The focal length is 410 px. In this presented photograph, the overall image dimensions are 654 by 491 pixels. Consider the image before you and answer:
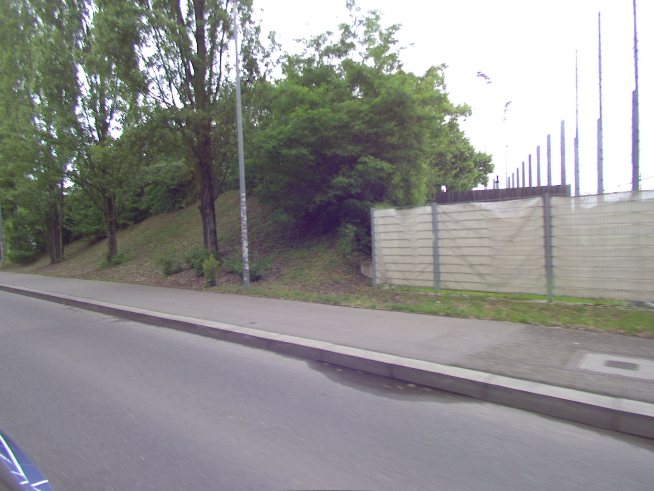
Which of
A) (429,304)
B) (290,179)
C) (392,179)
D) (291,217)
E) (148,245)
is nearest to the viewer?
(429,304)

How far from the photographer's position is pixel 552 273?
8252mm

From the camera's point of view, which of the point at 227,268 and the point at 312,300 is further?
the point at 227,268

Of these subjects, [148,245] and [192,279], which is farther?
[148,245]

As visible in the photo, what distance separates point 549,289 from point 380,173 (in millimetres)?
6679

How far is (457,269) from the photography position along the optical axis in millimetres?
9570

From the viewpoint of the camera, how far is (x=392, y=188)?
1613 cm

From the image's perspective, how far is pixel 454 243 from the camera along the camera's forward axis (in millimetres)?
9579

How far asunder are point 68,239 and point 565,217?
3934 cm

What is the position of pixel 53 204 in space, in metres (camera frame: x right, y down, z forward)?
(-19.73, -2.87, 29.60)

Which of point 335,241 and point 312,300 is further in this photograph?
point 335,241

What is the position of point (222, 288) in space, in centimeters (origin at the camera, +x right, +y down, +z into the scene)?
(-313, 125, 1224)

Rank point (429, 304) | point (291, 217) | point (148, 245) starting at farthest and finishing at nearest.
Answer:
point (148, 245) > point (291, 217) > point (429, 304)

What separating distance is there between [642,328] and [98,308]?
1097 cm

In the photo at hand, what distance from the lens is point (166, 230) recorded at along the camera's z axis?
83.8 ft

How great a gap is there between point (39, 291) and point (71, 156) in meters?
10.5

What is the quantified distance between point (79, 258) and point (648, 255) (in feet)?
102

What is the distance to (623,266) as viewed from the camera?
24.6 ft

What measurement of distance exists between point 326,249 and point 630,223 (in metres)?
9.07

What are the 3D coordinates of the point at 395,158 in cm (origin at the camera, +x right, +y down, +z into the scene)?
(238, -292, 1410)

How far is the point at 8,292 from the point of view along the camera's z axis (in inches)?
625

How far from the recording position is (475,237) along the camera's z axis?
9223 mm

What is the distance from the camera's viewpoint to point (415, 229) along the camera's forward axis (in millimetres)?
10261
